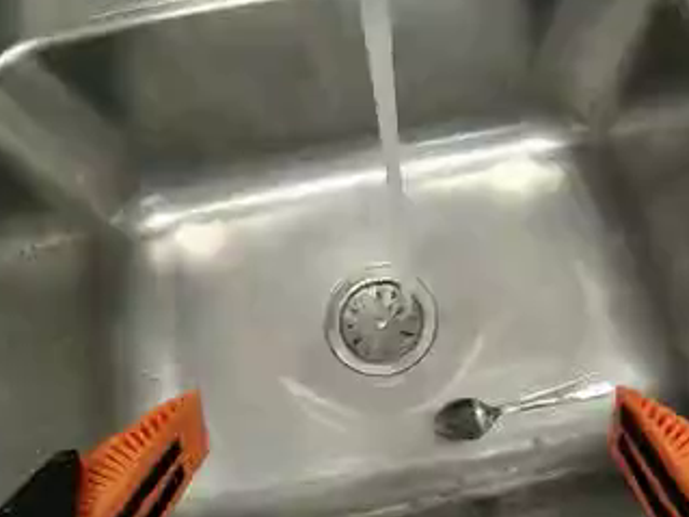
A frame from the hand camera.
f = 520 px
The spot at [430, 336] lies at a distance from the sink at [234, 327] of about 197 millimeters.
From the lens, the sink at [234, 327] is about 530 millimeters away.
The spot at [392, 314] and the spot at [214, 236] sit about 201 millimeters from each other.
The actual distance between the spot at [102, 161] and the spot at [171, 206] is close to 82 millimeters.
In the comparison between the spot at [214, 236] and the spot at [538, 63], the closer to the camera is the spot at [538, 63].
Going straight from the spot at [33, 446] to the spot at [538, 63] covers 509 millimeters.
